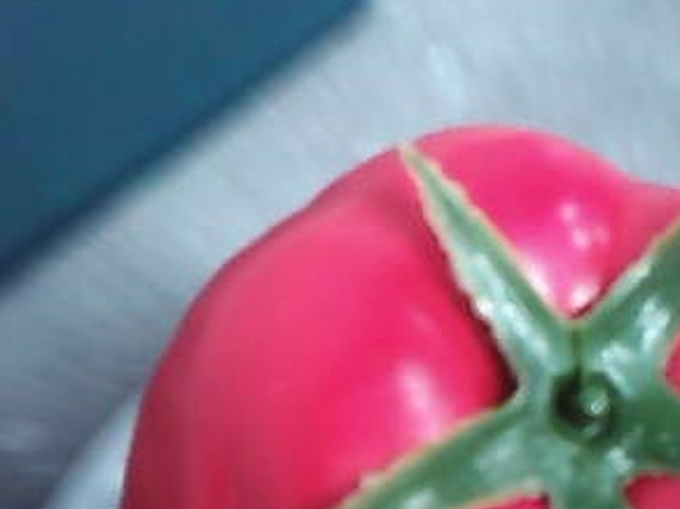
Q1. Would the tomato at column 503, row 482 be more than 20 centimeters from the camera in this shot? Answer yes or no.
A1. No.

Q2. Along the viewing direction, how far away is the spot at column 573, row 477?
A2. Around 9.1 centimeters.

